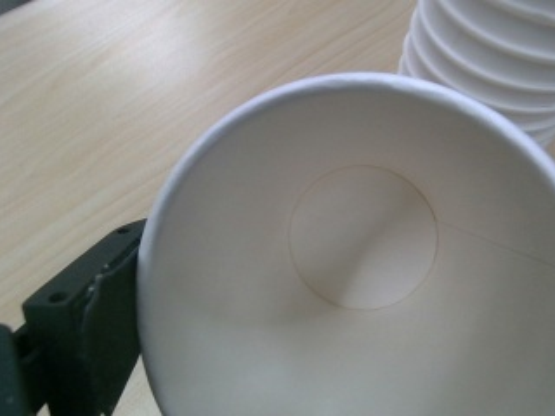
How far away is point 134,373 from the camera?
19.4 centimetres

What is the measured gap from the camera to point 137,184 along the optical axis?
24.5 cm

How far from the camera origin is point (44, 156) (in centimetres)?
25.8

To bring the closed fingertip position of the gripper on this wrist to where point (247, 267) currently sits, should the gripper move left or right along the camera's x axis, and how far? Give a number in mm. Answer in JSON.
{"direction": "left", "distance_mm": 24}

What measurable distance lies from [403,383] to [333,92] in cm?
7.0

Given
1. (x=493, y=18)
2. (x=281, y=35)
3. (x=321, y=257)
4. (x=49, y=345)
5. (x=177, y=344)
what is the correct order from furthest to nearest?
1. (x=281, y=35)
2. (x=493, y=18)
3. (x=321, y=257)
4. (x=177, y=344)
5. (x=49, y=345)

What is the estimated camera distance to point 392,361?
9.3 centimetres

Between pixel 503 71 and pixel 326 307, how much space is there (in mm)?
112

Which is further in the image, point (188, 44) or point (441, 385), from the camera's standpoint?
point (188, 44)

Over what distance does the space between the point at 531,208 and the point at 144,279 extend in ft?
0.253

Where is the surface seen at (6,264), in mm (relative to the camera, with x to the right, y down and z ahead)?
(-156, 33, 225)

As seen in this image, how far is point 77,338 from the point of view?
0.062 meters

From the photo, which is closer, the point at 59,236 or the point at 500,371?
the point at 500,371

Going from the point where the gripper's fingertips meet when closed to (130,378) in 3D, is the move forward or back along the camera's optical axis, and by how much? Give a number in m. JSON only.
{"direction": "forward", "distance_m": 0.081}

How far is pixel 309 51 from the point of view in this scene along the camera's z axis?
0.955 ft

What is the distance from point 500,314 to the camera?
8.0 centimetres

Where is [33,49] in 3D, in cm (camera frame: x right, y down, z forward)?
(-19.3, -12.6, 30.9)

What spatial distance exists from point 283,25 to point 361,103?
269 mm

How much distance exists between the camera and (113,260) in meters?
0.073

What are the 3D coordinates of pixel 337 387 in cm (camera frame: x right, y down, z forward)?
(1.5, 4.5, 9.2)

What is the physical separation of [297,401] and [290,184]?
5.2 cm

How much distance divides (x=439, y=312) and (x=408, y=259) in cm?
1.6

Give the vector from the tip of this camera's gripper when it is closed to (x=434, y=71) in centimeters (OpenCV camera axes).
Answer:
(5.3, -6.7, 4.8)

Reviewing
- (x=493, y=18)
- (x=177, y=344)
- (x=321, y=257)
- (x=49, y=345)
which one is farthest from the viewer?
(x=493, y=18)

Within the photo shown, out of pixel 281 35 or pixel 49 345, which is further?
pixel 281 35

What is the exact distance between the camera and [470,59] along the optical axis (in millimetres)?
143

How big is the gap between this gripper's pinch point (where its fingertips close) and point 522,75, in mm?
98
